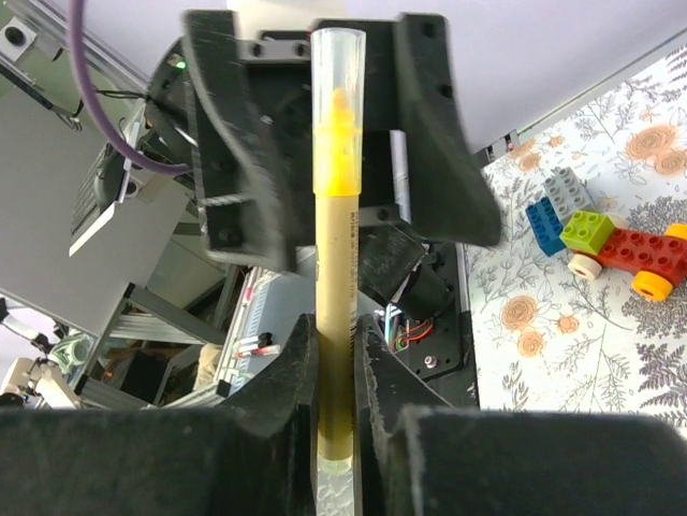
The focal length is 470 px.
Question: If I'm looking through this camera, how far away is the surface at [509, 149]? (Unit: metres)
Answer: approximately 0.666 m

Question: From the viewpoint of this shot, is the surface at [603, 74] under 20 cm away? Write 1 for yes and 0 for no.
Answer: 0

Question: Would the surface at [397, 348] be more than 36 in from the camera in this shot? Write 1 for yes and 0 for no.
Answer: 0

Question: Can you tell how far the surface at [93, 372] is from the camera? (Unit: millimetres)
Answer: approximately 2363 mm

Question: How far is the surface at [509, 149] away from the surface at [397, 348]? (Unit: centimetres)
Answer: approximately 32.9 cm

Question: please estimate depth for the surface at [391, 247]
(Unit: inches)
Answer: approximately 19.2 in

